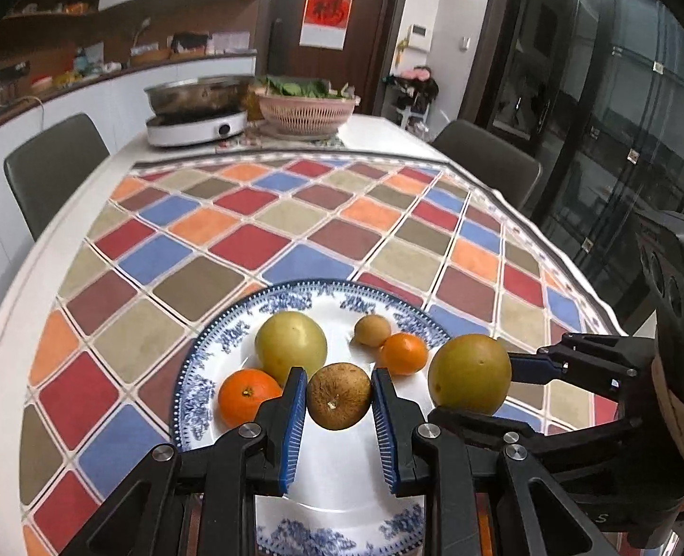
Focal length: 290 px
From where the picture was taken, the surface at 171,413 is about 5.7 in away.
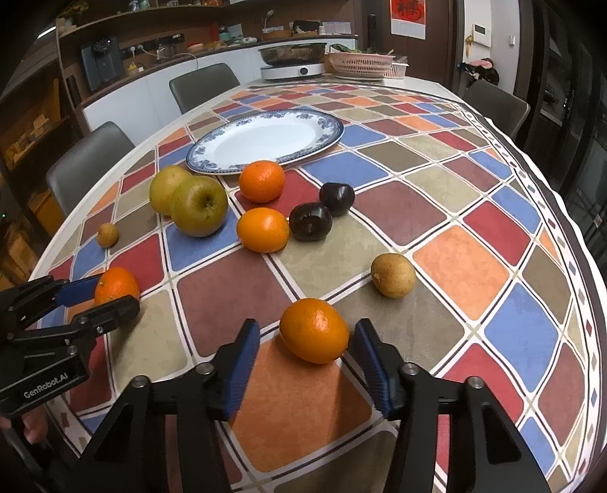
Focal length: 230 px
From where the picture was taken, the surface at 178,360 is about 4.7 in away.
